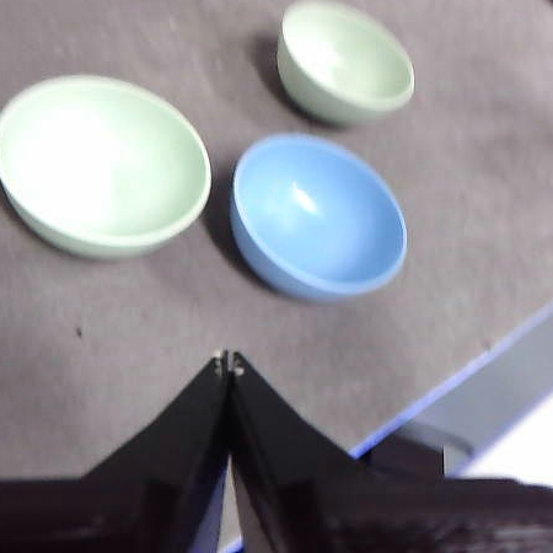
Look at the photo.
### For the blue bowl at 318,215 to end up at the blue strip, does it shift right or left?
right

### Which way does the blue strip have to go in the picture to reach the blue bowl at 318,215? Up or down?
up

